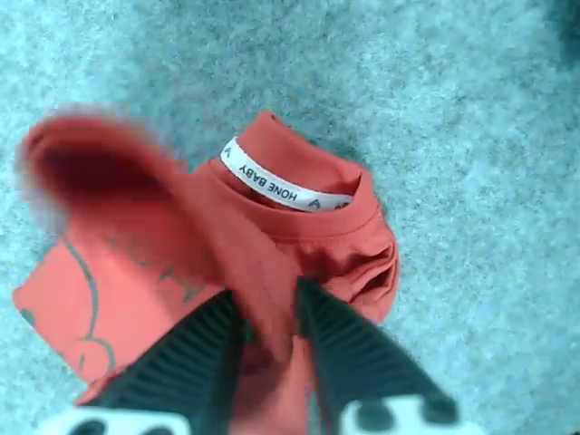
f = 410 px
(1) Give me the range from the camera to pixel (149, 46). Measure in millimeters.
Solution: 179 mm.
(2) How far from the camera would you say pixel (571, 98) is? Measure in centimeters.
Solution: 17.4 cm.
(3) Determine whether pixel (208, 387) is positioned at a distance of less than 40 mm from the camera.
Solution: No.
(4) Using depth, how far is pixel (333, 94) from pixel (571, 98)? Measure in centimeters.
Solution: 10.1 cm.
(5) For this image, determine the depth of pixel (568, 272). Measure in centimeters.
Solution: 19.7 cm.
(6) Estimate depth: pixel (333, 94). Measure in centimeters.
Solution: 17.7 cm.
